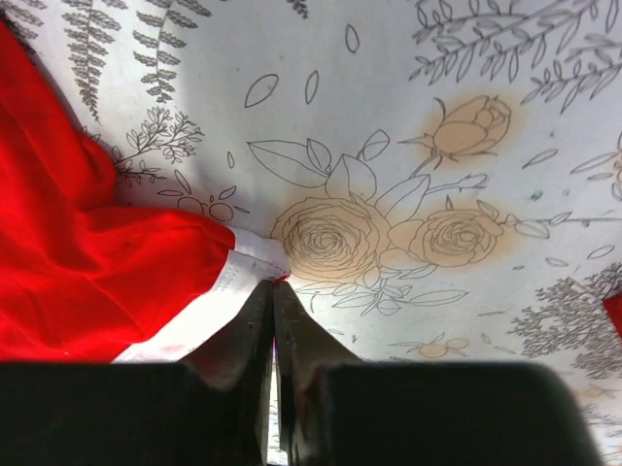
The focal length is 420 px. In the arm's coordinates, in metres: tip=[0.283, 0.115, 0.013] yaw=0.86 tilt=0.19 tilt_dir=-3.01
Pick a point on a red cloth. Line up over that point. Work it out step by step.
Red cloth: at (16, 271)
Going straight down, the gripper lands at: (278, 266)
Error right in the image ~ -0.106 m
Error up in the image ~ -0.008 m
Image right, in the arm's axes = (cos(yaw), sin(yaw)) = (cos(0.86), sin(0.86)) = (0.652, 0.758)
Image up, in the arm's axes = (-sin(yaw), cos(yaw)) = (-0.758, 0.652)
Move = error right * image right + error up * image up = -0.106 * (0.652, 0.758) + (-0.008) * (-0.758, 0.652) = (-0.063, -0.086) m
Target = tip + move = (0.283, 0.115) + (-0.063, -0.086) = (0.220, 0.029) m
Distance to move = sqrt((-0.063)**2 + (-0.086)**2) = 0.107 m
Lined up already (within 0.02 m)? 0.107 >= 0.02, so no
